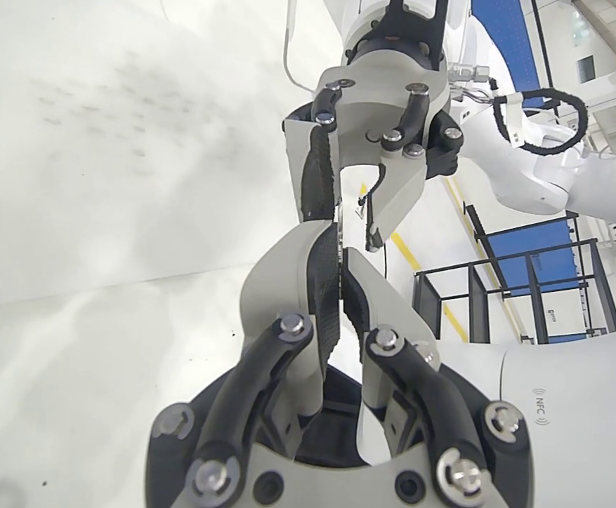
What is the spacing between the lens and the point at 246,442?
0.069 meters

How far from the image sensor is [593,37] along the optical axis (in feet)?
15.787

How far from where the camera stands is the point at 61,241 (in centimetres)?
19.3

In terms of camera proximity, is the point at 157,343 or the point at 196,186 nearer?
the point at 157,343

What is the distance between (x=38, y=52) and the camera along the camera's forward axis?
0.196 m

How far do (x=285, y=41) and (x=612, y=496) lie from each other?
1.894 ft

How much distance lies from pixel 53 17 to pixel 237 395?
255 millimetres

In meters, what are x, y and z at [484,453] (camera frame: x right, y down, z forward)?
(0.037, 0.043, 0.066)

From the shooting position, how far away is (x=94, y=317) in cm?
20.0

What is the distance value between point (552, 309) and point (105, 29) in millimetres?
5504

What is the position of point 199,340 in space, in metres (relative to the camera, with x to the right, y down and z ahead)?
(-0.078, 0.062, 0.251)

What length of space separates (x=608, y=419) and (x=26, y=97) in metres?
0.503

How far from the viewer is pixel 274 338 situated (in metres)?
0.085

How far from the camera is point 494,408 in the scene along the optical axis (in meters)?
0.068

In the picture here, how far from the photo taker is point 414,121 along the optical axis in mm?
154

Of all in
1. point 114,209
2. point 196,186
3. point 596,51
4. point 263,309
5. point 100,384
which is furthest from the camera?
point 596,51

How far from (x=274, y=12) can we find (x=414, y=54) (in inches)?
11.47

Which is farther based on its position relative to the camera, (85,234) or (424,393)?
(85,234)

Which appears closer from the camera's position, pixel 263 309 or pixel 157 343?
pixel 263 309

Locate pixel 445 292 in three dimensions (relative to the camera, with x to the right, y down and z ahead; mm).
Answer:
(1237, 345, 2909)

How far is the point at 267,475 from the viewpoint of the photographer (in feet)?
0.207

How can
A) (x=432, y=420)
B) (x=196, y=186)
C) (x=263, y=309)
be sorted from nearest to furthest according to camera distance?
(x=432, y=420)
(x=263, y=309)
(x=196, y=186)
